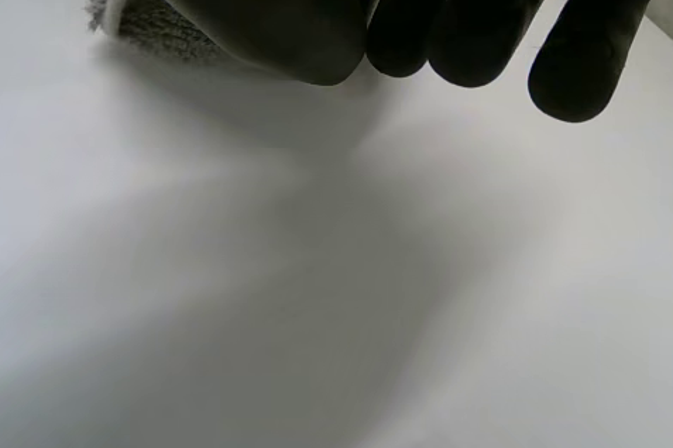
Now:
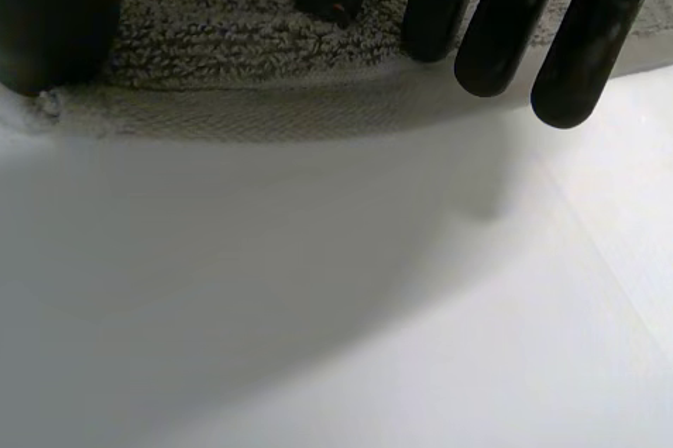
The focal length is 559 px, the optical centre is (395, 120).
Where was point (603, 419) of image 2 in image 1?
out of view
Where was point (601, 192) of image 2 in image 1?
out of view
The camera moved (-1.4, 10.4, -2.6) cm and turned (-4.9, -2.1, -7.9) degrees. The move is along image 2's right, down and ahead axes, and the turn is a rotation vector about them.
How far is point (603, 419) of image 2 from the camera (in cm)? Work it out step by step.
In image 1: out of view, so can't triangulate
Depth: about 12.9 cm
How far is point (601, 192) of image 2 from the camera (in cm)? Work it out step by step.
In image 1: out of view, so can't triangulate
Depth: about 17.8 cm
